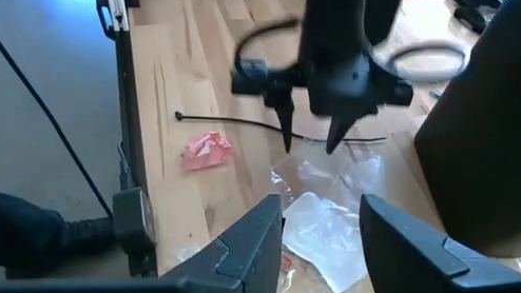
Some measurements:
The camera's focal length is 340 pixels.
Measure longest side of the pink scrap near [207, 152].
1. 6 centimetres 2. 3 centimetres 3. 10 centimetres 4. 2 centimetres
1
What's the depth to the pink scrap near [207, 152]?
1. 191 centimetres 2. 40 centimetres 3. 416 centimetres 4. 88 centimetres
2
